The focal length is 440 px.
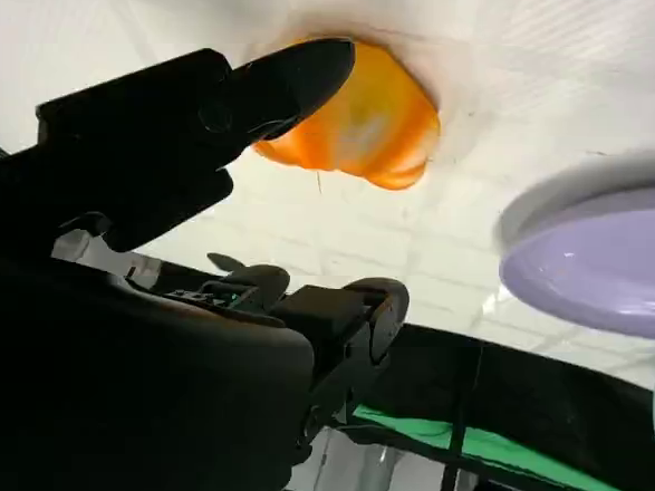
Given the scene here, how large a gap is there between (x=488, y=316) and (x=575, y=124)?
0.300 meters

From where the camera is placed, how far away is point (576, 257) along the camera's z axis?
11.80 inches

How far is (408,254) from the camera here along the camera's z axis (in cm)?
38.5

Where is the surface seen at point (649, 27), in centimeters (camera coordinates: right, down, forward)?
(11.4, -7.7, 15.4)

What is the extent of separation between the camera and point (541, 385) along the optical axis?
2.724ft

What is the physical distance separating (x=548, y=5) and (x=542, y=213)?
14.5cm

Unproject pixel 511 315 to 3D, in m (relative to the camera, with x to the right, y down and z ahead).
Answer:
(0.186, 0.071, 0.444)

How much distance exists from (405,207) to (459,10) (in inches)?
6.24

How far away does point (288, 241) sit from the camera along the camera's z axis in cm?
43.5

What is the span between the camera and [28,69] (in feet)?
0.943

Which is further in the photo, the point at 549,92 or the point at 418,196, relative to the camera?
the point at 418,196

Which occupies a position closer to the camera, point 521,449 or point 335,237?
point 335,237

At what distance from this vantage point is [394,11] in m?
0.176

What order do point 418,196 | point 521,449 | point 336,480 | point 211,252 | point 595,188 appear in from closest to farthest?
point 595,188, point 418,196, point 211,252, point 521,449, point 336,480

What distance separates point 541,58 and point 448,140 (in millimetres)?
66

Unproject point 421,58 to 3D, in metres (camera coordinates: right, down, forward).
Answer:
(0.041, -0.083, 0.193)

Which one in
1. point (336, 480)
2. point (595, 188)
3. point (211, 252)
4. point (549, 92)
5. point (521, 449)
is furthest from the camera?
point (336, 480)

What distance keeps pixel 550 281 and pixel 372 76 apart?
22.4cm

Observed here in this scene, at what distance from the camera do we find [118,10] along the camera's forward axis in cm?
21.7

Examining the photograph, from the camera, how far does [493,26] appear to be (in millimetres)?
170

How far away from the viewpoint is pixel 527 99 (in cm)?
19.8

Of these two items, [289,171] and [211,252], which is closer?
[289,171]

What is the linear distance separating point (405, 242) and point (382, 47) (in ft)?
0.641
